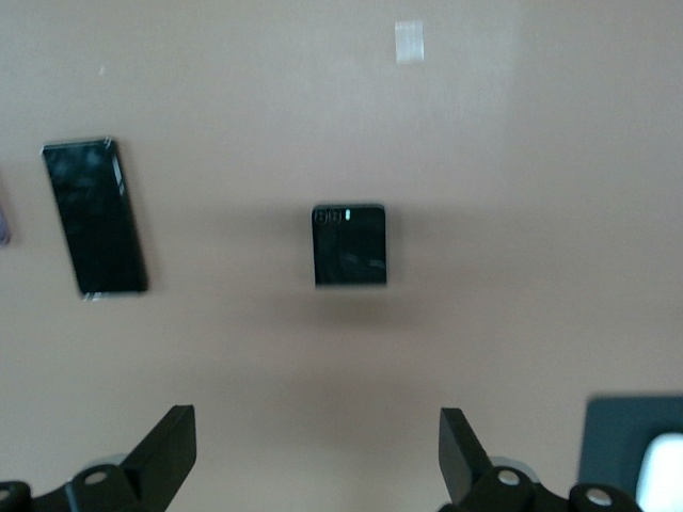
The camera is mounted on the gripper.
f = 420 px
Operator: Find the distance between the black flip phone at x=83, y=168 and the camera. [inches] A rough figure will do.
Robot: It's 16 in away.
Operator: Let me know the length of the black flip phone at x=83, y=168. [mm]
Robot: I'd say 154 mm.
